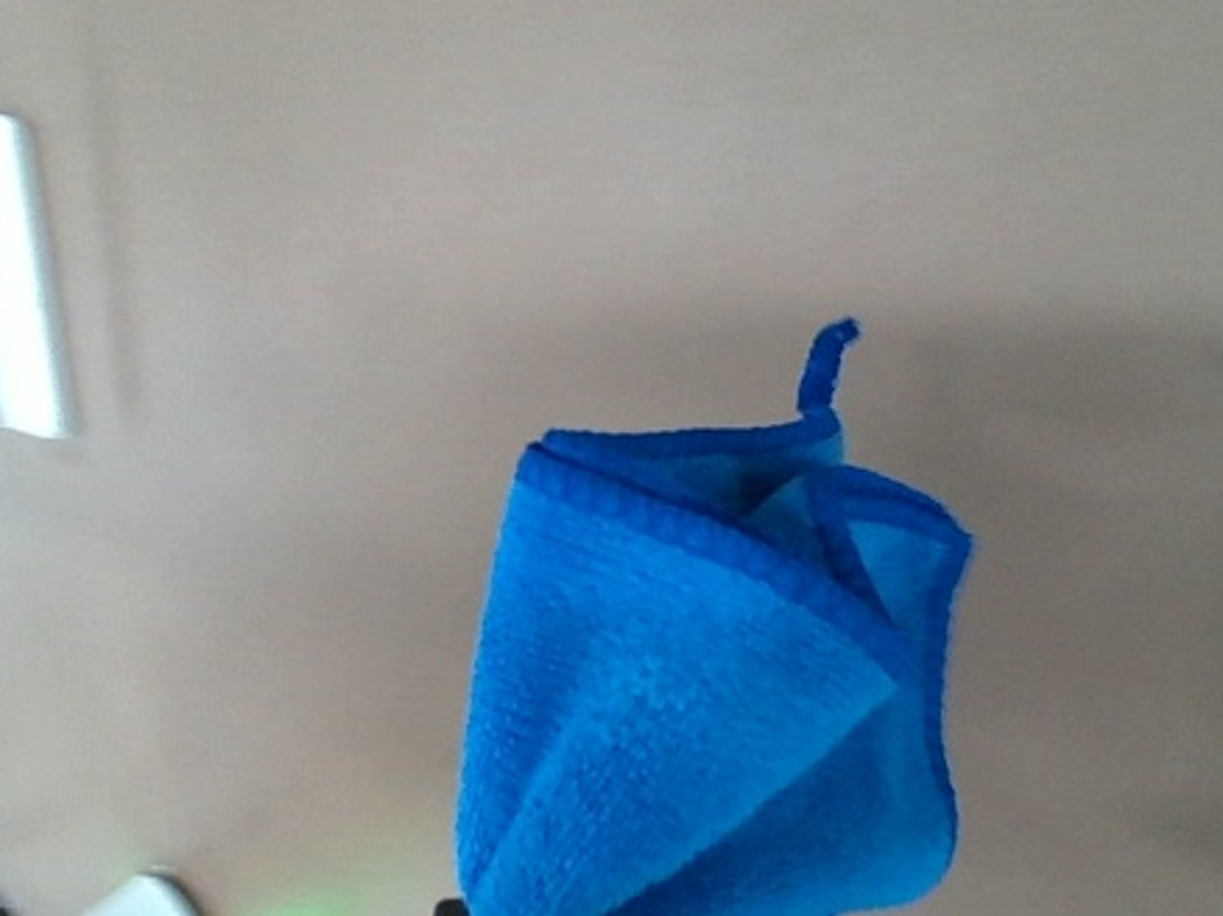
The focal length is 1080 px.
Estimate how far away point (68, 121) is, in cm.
74.1
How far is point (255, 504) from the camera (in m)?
0.689
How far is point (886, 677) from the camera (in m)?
0.142
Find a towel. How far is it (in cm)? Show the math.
Location: (707, 744)
Edge pixels: (475, 665), (938, 714)
Apparent size = √((938 - 475)² + (714 - 665)²) = 466 px
True size ≈ 6.6 cm
Depth = focal length × true size / apparent size = 1080 × 6.6 / 466 = 15.3 cm
